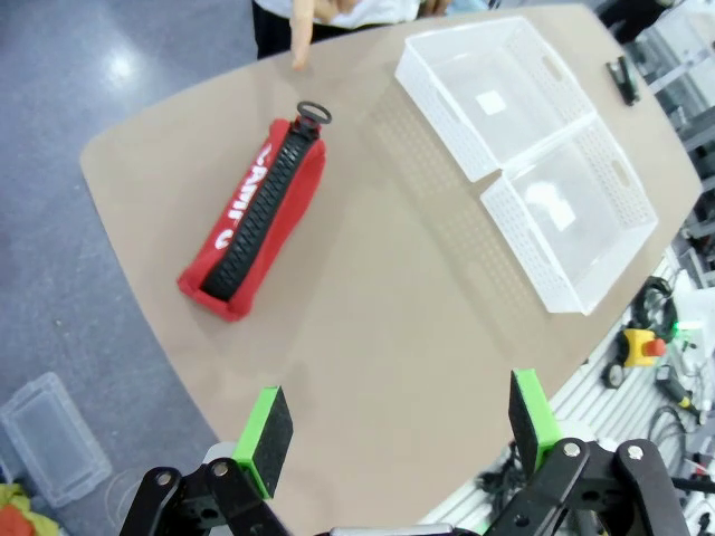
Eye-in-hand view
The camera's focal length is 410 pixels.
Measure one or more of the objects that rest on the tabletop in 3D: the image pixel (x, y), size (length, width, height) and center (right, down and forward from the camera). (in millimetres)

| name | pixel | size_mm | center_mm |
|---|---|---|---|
| red pencil case | [283, 179] | [289, 76, 108] | [-82, -87, 402] |

